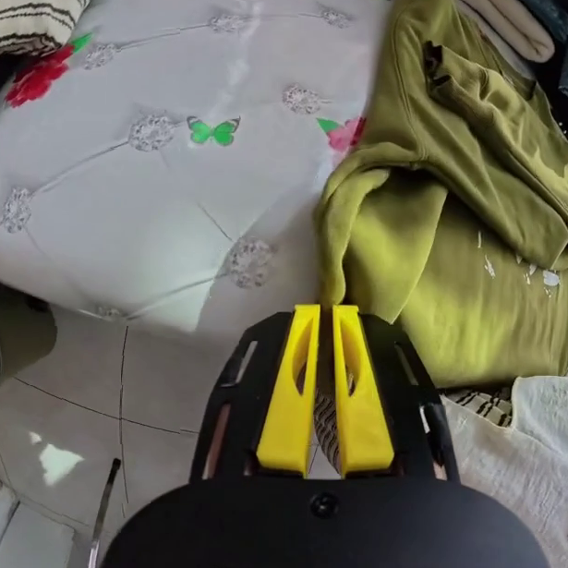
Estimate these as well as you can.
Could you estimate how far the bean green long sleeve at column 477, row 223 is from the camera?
It's 202 millimetres away.
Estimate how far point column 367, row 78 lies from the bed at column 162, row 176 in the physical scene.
187 millimetres or so.
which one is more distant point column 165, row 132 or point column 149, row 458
My answer is point column 149, row 458.
